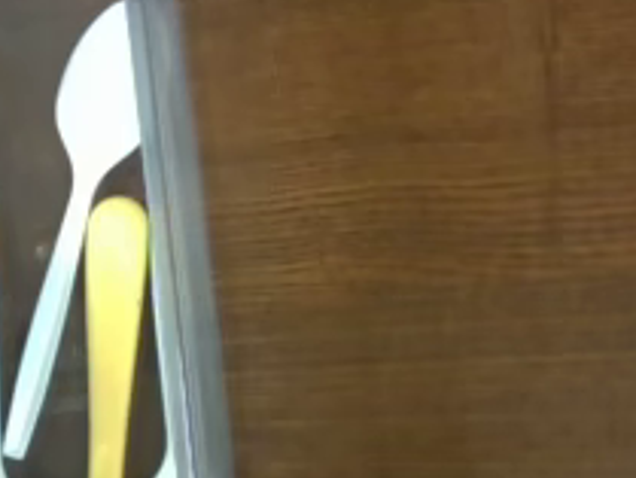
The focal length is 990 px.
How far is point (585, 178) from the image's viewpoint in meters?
0.342

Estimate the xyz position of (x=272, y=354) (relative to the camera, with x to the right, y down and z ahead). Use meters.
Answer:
(-0.016, 0.040, 0.341)

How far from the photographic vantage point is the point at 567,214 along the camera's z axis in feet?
1.116

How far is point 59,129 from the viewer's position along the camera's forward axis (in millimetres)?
351

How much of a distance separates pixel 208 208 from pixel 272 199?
2.3cm

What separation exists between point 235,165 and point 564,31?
11.6 centimetres

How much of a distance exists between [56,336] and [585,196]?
18.4 cm

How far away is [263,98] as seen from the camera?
0.356 meters

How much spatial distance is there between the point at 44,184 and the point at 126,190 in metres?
0.034

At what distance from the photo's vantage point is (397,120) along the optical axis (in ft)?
1.150

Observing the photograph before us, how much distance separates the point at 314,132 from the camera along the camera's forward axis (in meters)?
0.352

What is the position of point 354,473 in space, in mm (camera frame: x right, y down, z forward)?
(12, 79, 333)

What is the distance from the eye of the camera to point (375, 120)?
35.1cm

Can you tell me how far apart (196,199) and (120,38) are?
0.065 meters

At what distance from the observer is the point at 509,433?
13.02 inches

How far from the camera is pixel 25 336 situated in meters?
0.345

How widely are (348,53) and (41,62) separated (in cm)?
11.2

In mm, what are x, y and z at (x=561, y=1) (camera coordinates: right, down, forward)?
(78, -77, 352)
